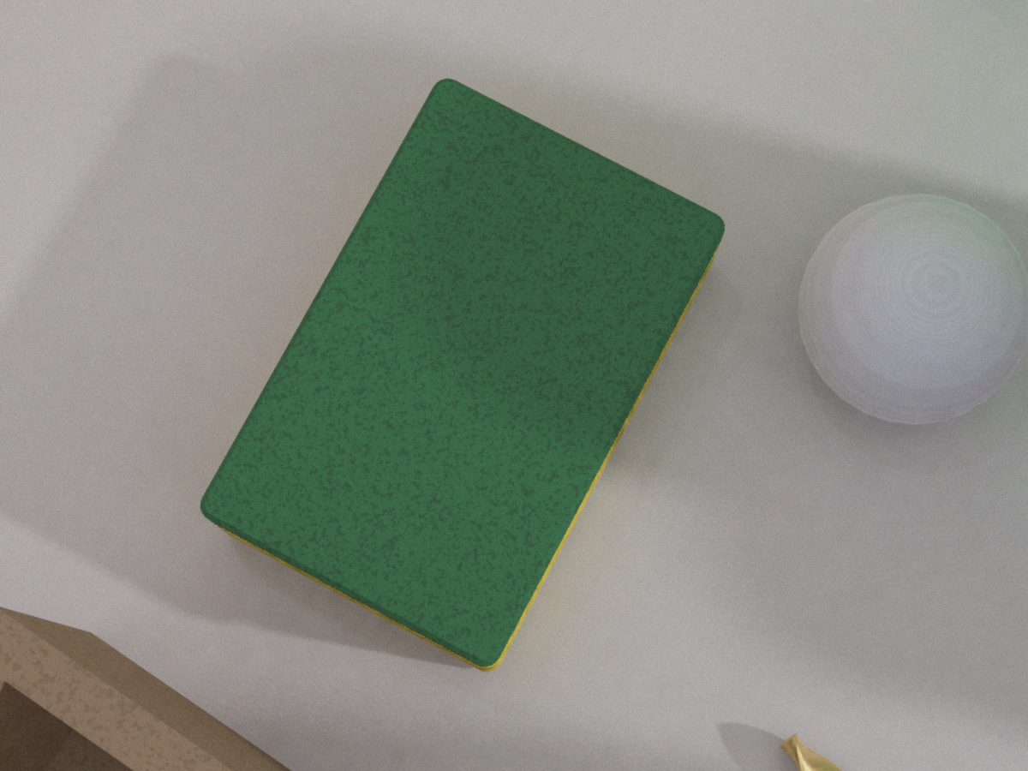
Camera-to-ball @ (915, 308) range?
365 mm
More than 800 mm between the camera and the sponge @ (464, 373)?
no
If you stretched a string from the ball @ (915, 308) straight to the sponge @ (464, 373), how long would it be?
81 mm
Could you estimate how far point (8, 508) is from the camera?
402 mm
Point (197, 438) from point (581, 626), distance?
83 mm
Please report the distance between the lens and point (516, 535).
371 mm
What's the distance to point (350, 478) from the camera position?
373 mm
